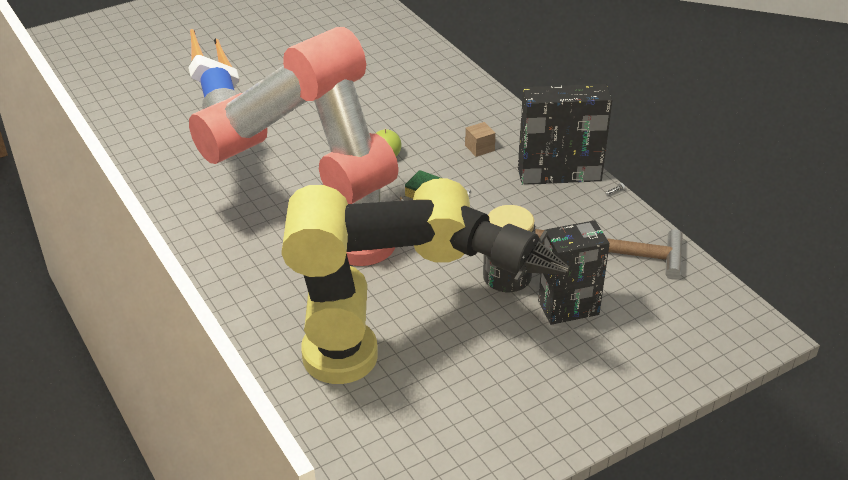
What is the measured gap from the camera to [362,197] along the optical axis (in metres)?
1.912

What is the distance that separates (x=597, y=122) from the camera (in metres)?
2.090

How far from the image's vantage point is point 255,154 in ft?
7.397

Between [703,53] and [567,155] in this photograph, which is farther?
[703,53]

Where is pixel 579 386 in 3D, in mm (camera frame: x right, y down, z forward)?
(251, 237, 1771)

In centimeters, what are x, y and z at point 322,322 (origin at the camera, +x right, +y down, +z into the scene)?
(-15.7, 12.8, 169.4)

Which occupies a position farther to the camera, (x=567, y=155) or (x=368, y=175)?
(x=567, y=155)

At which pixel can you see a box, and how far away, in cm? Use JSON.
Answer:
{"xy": [582, 276], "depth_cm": 182.1}

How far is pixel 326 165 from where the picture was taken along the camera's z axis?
189.7 cm

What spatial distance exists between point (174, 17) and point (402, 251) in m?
1.044

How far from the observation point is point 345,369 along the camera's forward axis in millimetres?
1754

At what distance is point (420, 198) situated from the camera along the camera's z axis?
178.6 cm

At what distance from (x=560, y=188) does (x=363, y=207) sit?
2.022 ft

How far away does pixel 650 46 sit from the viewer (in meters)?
4.045

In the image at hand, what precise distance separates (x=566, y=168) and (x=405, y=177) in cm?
32.0

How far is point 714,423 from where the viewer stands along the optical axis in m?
2.684

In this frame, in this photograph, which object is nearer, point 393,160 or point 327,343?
point 327,343

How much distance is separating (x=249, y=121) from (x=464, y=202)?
0.414m
